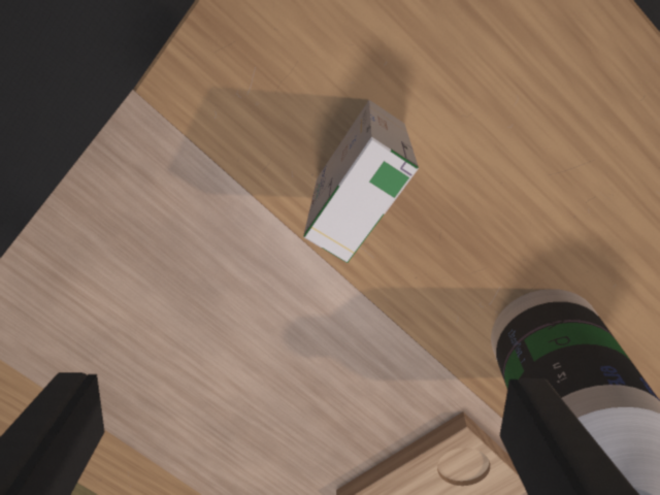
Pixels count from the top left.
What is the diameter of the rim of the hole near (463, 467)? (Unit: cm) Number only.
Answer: 3.8
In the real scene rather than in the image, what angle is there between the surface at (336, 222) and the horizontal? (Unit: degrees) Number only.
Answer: 0
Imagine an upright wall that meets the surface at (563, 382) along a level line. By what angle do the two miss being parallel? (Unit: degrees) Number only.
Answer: 0
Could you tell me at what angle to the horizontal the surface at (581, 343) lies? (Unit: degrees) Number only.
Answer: 90
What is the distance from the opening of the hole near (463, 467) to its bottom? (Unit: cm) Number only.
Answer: 0.5
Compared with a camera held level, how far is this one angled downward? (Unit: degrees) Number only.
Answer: 64
